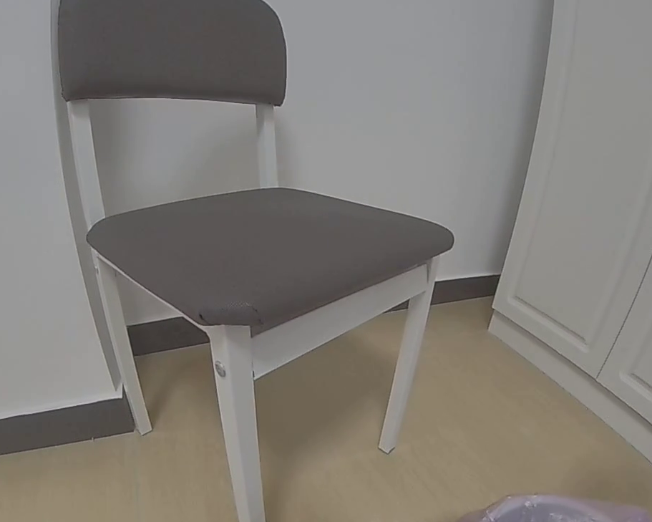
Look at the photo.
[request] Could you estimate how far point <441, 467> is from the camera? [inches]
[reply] 24.3
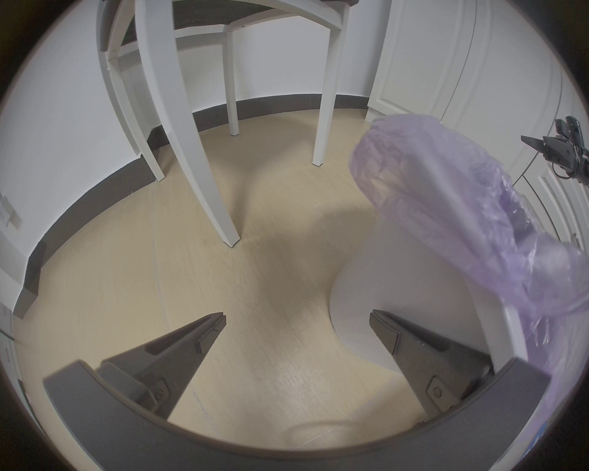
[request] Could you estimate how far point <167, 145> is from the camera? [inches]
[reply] 20.1
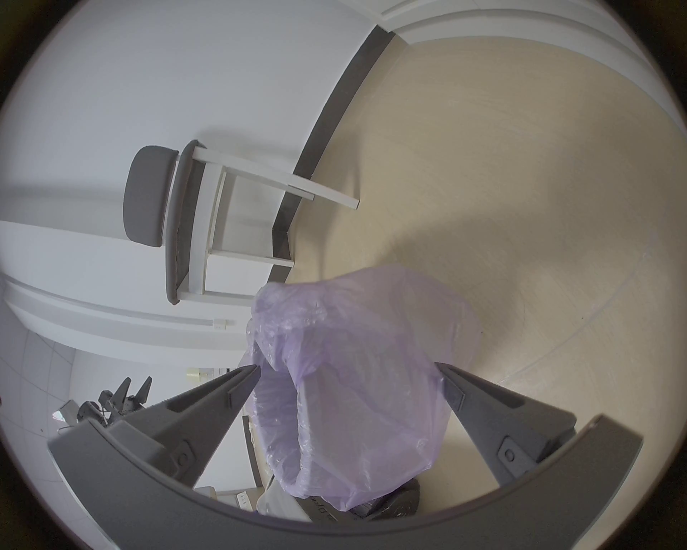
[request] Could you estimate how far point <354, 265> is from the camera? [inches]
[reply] 18.8
